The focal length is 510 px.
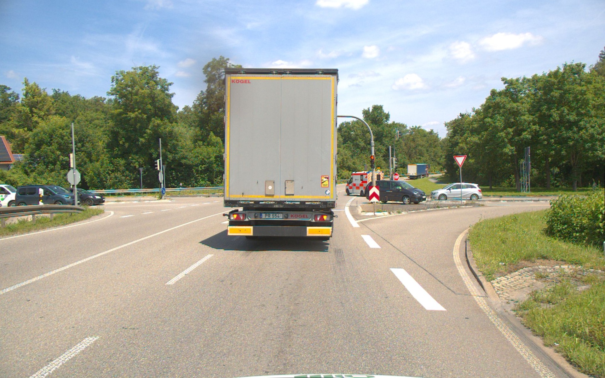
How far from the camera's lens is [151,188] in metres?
63.0

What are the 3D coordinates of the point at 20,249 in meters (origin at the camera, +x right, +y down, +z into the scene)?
(-6.71, 1.41, 11.90)

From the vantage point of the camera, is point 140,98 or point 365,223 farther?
point 140,98

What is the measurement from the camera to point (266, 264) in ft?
32.2

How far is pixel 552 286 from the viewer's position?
7.64 meters

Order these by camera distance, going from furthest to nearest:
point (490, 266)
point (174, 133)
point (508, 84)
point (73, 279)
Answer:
point (174, 133) > point (508, 84) > point (490, 266) > point (73, 279)

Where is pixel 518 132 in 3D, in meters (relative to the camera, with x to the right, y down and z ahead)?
(26.23, -6.39, 63.27)

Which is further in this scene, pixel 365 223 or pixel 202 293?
pixel 365 223

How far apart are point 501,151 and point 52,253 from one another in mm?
51728

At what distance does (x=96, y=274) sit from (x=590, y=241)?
10.2 metres

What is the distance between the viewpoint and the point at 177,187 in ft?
209

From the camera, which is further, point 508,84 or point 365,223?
point 508,84

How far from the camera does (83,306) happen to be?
6.30 m

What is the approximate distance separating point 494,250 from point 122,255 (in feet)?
25.5

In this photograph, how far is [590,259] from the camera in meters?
8.63

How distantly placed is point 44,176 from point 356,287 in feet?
213

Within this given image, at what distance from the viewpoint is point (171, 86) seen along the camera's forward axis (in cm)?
6316

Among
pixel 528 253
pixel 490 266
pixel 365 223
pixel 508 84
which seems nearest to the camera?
pixel 490 266

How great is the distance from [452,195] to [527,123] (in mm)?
16805

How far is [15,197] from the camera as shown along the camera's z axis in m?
39.7

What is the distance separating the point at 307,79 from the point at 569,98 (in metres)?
48.7

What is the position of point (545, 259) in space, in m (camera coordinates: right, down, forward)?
(4.29, 1.26, 9.17)

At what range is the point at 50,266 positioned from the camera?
30.7ft
